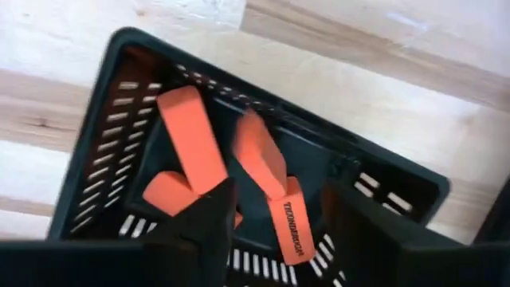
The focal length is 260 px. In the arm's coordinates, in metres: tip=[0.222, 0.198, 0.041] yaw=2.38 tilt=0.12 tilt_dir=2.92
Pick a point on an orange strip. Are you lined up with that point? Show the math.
Orange strip: pixel (257, 152)
Where the gripper would land: (270, 165)
Offset right in the picture ≈ -0.007 m
Offset up in the picture ≈ 0.009 m
Picture right, in the arm's axes = (cos(yaw), sin(yaw)) = (cos(2.38), sin(2.38)) = (-0.724, 0.690)
Picture up, in the arm's axes = (-sin(yaw), cos(yaw)) = (-0.690, -0.724)
Move = offset right × picture right + offset up × picture up = -0.007 × (-0.724, 0.690) + 0.009 × (-0.690, -0.724) = (-0.001, -0.011) m
Target = tip + move = (0.222, 0.198) + (-0.001, -0.011) = (0.221, 0.187) m
Distance to move = √((-0.001)² + (-0.011)²) = 0.011 m
Lined up (within 0.02 m)? 0.011 < 0.02, so yes
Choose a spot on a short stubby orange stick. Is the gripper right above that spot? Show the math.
Short stubby orange stick: pixel (181, 107)
Where the gripper would land: (270, 165)
Offset right in the picture ≈ -0.045 m
Offset up in the picture ≈ 0.029 m
Picture right, in the arm's axes = (cos(yaw), sin(yaw)) = (cos(2.38), sin(2.38)) = (-0.724, 0.690)
Picture up, in the arm's axes = (-sin(yaw), cos(yaw)) = (-0.690, -0.724)
Move = offset right × picture right + offset up × picture up = -0.045 × (-0.724, 0.690) + 0.029 × (-0.690, -0.724) = (0.013, -0.052) m
Target = tip + move = (0.222, 0.198) + (0.013, -0.052) = (0.235, 0.146) m
Distance to move = √(0.013² + (-0.052)²) = 0.054 m
Lined up (within 0.02 m)? 0.054 ≥ 0.02, so no
